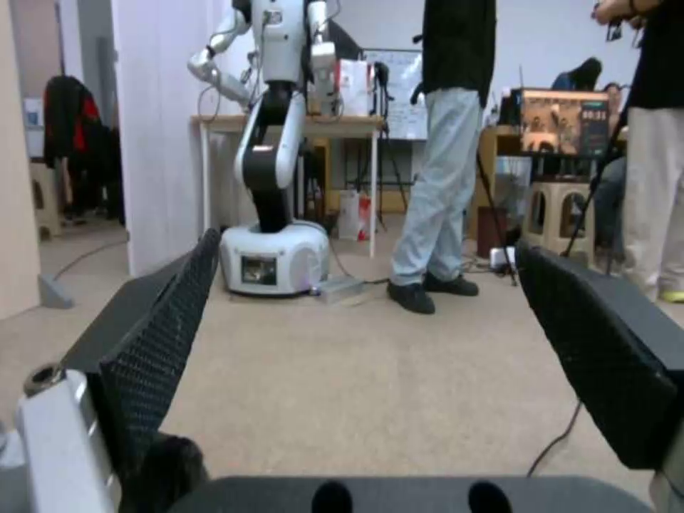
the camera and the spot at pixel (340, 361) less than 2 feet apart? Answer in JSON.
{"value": false}

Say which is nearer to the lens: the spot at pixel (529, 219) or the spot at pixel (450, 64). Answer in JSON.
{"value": "spot at pixel (450, 64)"}

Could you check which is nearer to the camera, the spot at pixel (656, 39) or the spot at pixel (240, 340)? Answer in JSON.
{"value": "spot at pixel (240, 340)"}

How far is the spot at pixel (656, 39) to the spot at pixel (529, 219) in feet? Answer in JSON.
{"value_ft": 3.2}

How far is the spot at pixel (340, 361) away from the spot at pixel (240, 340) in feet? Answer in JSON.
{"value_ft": 1.2}

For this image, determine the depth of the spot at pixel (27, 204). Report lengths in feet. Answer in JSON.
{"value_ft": 4.5}

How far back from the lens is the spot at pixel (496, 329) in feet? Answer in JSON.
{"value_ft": 4.3}

